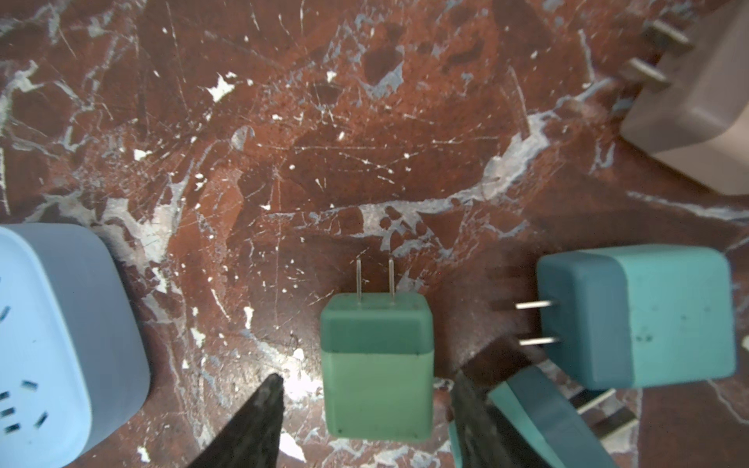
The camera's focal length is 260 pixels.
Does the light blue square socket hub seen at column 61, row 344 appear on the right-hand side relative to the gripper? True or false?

False

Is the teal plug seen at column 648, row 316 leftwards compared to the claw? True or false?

False

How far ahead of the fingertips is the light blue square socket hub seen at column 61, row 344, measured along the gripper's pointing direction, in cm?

Estimated 1.5 cm.

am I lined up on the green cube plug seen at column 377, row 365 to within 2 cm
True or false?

True

